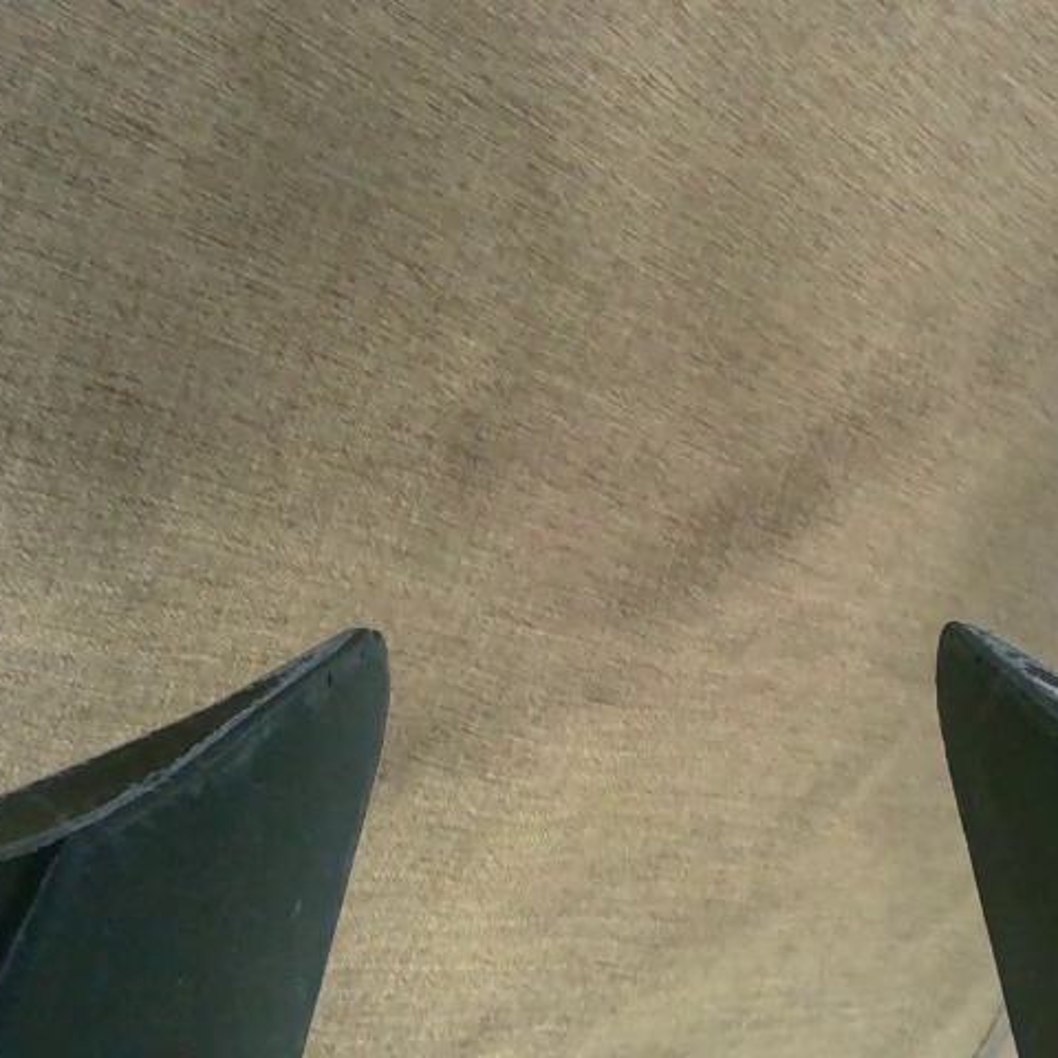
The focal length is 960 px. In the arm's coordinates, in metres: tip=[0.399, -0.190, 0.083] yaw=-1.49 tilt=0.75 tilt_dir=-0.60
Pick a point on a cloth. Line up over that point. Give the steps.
Cloth: pixel (644, 347)
Going straight down, the gripper lands at: (495, 529)
Offset right in the image ≈ 0.036 m
Offset up in the image ≈ 0.036 m
Image right, in the arm's axes = (cos(yaw), sin(yaw)) = (cos(-1.49), sin(-1.49)) = (0.081, -0.997)
Image up, in the arm's axes = (-sin(yaw), cos(yaw)) = (0.997, 0.081)
Move = offset right · image right + offset up · image up = 0.036 · (0.081, -0.997) + 0.036 · (0.997, 0.081) = (0.039, -0.033) m
New position = tip + move = (0.399, -0.190) + (0.039, -0.033) = (0.438, -0.223) m
Length of the move = √(0.039² + (-0.033)²) = 0.051 m
Lined up already (within 0.02 m)? 0.051 ≥ 0.02, so no
